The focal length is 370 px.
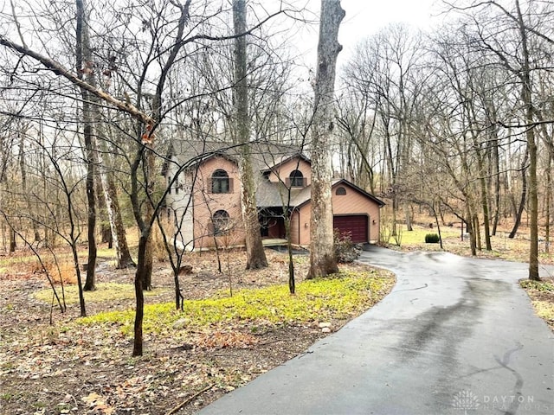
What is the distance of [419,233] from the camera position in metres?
30.7

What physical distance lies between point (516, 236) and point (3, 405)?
102 feet

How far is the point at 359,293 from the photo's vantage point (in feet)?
29.5

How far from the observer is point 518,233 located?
1113 inches

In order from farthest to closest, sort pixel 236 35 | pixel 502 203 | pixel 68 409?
pixel 502 203, pixel 236 35, pixel 68 409

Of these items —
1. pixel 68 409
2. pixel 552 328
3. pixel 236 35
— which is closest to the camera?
pixel 68 409

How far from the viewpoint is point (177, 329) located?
6266 mm

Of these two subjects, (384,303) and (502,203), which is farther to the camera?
(502,203)

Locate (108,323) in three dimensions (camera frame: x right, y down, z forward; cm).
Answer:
(-328, 227, 712)

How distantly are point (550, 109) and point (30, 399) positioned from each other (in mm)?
9985

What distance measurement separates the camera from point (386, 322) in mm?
6727

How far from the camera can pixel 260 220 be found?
964 inches

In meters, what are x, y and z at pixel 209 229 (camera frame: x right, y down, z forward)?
(-4.01, 1.32, 21.86)

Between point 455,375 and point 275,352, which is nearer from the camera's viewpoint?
point 455,375

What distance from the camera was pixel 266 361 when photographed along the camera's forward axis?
4.88 metres

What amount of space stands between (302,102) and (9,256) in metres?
18.6

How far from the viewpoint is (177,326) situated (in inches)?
254

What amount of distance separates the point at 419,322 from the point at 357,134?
3034cm

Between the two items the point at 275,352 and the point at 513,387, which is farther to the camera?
the point at 275,352

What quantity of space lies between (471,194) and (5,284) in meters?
21.3

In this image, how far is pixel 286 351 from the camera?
5.27 meters

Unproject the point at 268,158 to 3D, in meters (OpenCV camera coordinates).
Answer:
(-0.50, -2.96, 22.09)

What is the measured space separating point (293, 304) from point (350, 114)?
96.6ft
